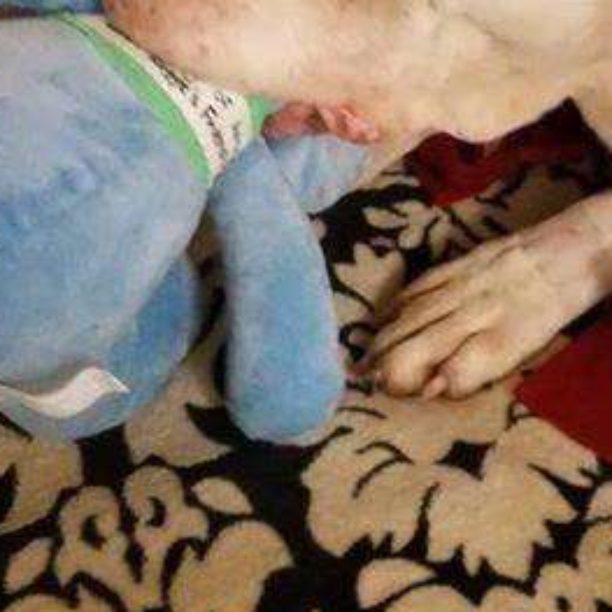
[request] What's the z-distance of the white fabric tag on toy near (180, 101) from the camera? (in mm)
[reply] 815 millimetres
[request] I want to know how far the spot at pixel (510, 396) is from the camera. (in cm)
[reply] 94.1 centimetres
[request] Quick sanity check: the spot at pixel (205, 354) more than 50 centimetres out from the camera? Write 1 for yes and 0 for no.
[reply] 1
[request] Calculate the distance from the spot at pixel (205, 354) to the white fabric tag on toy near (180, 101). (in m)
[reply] 0.162 metres
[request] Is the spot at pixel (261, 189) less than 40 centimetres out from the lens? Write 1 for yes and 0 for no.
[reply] 0
